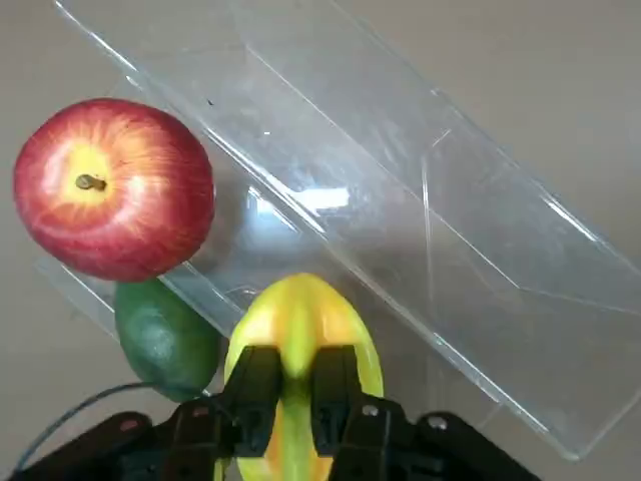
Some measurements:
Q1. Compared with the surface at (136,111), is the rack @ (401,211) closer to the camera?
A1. No

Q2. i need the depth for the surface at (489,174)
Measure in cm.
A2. 30.3cm

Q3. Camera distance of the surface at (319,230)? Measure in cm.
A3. 30.7cm

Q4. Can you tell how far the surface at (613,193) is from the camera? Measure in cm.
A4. 30.1cm

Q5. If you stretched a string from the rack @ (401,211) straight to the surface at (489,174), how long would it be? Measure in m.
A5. 0.075m

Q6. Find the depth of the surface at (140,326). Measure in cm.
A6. 23.0cm

